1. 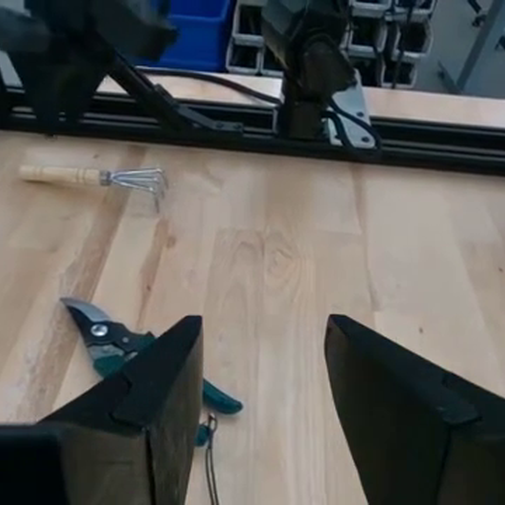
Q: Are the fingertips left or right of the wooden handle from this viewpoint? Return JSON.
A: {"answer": "right"}
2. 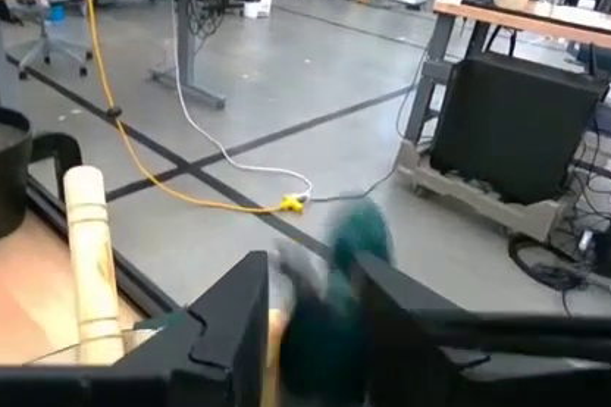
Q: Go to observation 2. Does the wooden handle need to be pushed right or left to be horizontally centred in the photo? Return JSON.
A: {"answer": "right"}
